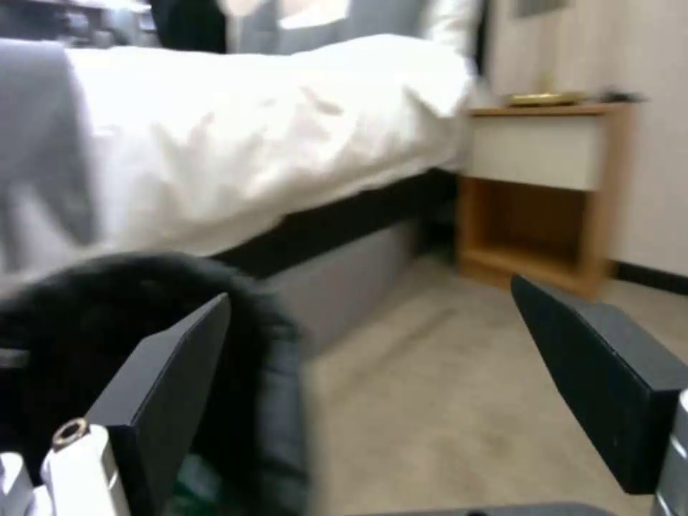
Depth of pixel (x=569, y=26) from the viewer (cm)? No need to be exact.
117
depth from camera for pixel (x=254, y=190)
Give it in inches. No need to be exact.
26
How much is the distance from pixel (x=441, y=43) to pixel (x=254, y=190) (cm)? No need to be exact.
93
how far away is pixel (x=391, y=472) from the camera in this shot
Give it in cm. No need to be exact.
62
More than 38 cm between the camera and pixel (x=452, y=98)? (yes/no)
yes
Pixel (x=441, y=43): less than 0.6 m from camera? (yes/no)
no
